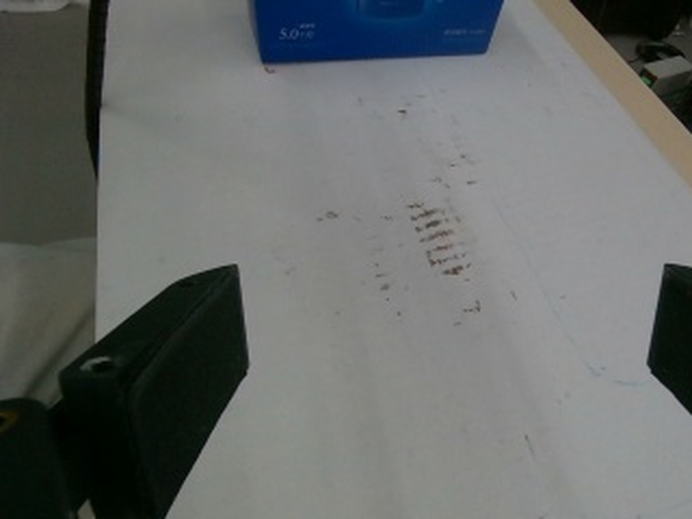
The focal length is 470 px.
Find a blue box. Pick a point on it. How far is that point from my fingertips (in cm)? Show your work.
Where the fingertips would meet: pixel (442, 294), depth ≈ 11.2 cm
Blue box: pixel (305, 29), depth ≈ 44.0 cm
Forward = object depth − fingertip depth = 44.0 − 11.2 = 32.8 cm
Right of the fingertips ≈ -10.2 cm
Down from the fingertips ≈ -22.6 cm
Straight-line distance = √(forward² + right² + down²) = √(32.8² + (-10.2)² + (-22.6)²) = 41.1 cm
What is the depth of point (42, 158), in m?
1.193
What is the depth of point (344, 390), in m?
0.292
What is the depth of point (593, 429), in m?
0.301
